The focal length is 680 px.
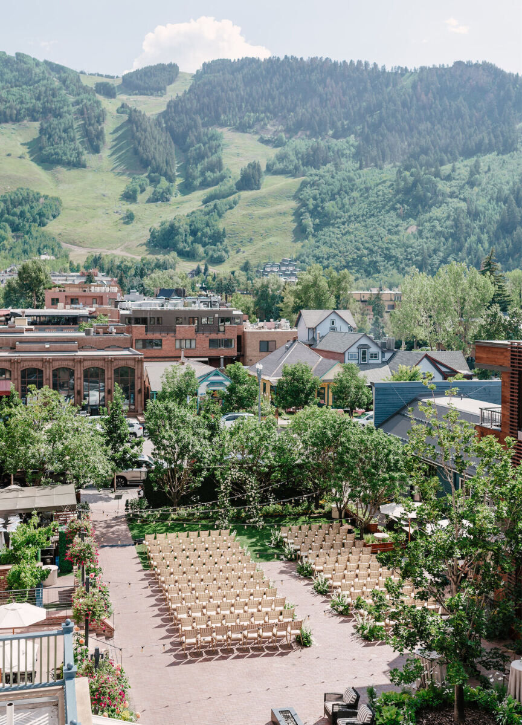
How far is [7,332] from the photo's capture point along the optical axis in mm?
74375

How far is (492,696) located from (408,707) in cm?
211

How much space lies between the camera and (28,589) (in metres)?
20.1

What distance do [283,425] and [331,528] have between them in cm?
2690

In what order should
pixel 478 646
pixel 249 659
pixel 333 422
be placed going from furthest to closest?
pixel 333 422 → pixel 249 659 → pixel 478 646

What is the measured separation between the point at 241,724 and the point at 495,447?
9050mm

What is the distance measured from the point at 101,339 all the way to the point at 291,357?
20.4m

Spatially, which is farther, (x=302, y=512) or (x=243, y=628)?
(x=302, y=512)

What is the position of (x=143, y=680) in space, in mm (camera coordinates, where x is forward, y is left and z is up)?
(18656, 3219, -8704)

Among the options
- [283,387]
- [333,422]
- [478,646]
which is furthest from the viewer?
[283,387]

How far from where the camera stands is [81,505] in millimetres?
35969

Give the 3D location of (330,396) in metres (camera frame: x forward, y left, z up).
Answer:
(71.75, -7.35, -3.56)

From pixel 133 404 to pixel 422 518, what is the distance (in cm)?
4904

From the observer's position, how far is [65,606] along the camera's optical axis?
21.7m

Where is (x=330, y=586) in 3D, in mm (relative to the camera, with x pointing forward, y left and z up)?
(25562, -2619, -8389)

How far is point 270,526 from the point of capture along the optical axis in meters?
34.8

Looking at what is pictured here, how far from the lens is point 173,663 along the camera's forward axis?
19.9m

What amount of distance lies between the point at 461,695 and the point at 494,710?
93cm

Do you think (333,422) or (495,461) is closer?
(495,461)

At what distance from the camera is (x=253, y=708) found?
1719 cm

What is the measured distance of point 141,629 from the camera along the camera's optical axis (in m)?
22.2

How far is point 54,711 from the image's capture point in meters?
9.75

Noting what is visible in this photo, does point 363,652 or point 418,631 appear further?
point 363,652
